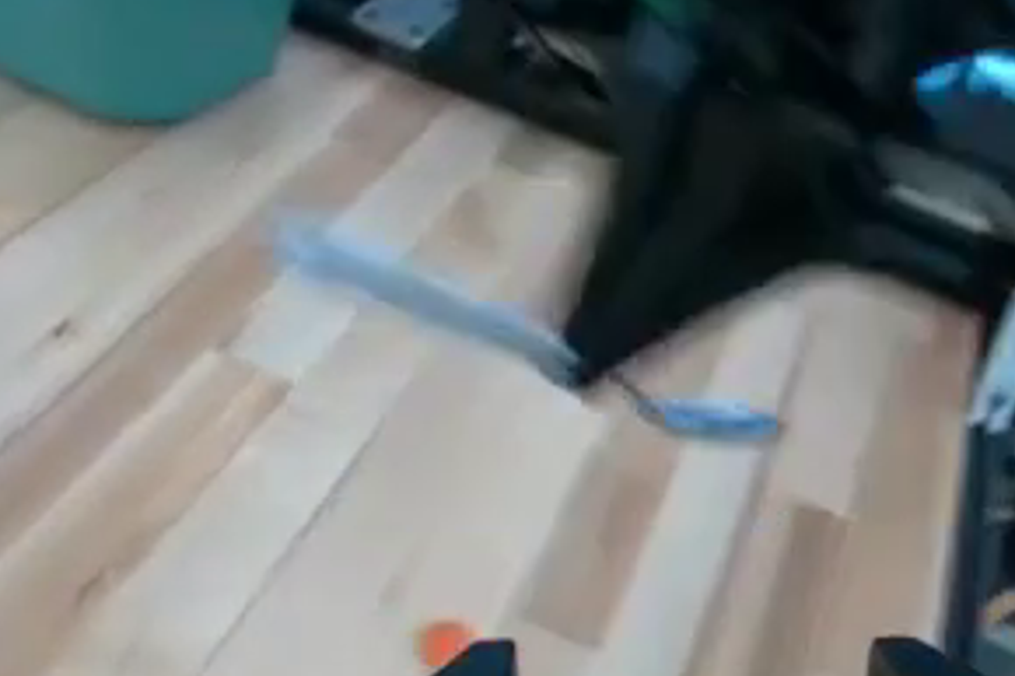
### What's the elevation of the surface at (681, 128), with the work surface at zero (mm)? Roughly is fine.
It's 250 mm up.

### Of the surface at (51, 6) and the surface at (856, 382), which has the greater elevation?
It's the surface at (51, 6).

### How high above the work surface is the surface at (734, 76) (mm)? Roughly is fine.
Its height is 262 mm.

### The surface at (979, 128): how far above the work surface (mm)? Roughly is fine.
It's 287 mm up.

